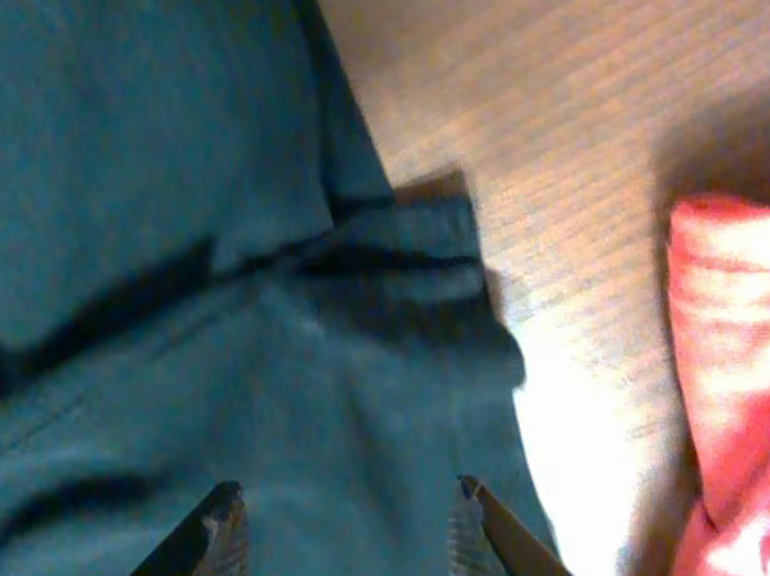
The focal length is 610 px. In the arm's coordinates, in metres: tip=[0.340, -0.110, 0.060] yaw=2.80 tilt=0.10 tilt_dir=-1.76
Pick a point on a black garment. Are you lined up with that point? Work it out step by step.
Black garment: pixel (110, 304)
Spot straight below the gripper: (350, 345)
Gap right in the image ≈ -0.063 m
Gap up in the image ≈ 0.011 m
Image right, in the arm's axes = (cos(yaw), sin(yaw)) = (cos(2.80), sin(2.80)) = (-0.942, 0.335)
Image up, in the arm's axes = (-sin(yaw), cos(yaw)) = (-0.335, -0.942)
Move = gap right * image right + gap up * image up = -0.063 * (-0.942, 0.335) + 0.011 * (-0.335, -0.942) = (0.056, -0.031) m
Goal = tip + move = (0.340, -0.110) + (0.056, -0.031) = (0.396, -0.141) m
Distance to move = sqrt(0.056^2 + (-0.031)^2) = 0.064 m
Lined up (within 0.02 m)? 0.064 >= 0.02, so no
